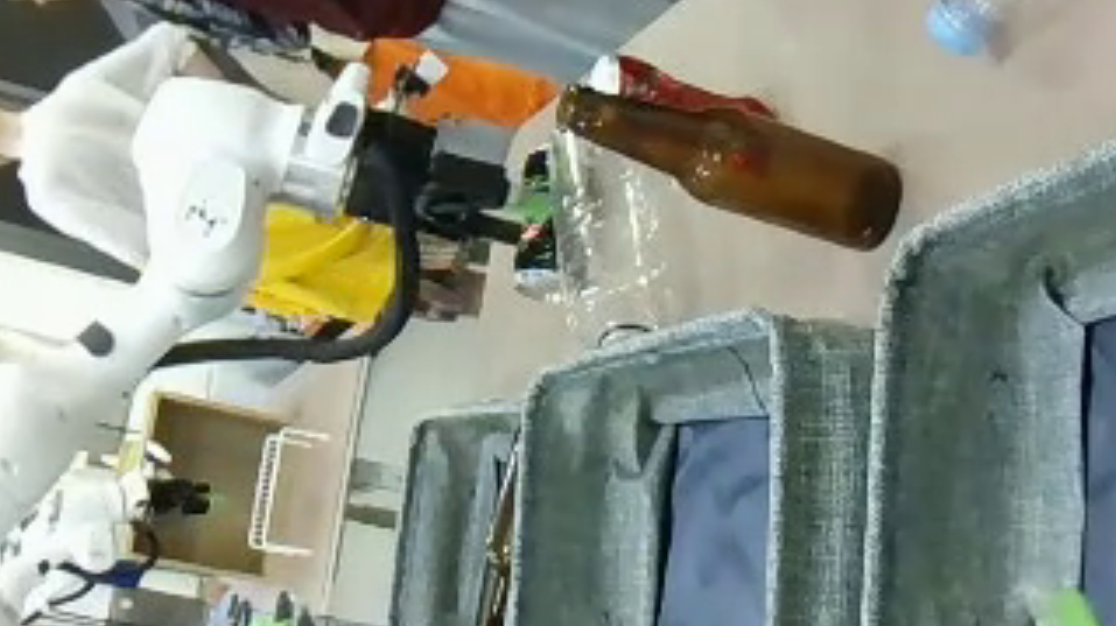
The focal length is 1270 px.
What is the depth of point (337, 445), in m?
2.503
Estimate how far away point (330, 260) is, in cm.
272.0
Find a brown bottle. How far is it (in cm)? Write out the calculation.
Location: (767, 173)
Endpoints: (562, 103), (898, 214)
Size in the image = sqrt((898 - 562)^2 + (214 - 103)^2) = 354 px
Real size: about 19.4 cm
Distance = focal length * real size / size in the image = 1270 * 19.4 / 354 = 69.6 cm
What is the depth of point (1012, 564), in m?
0.523
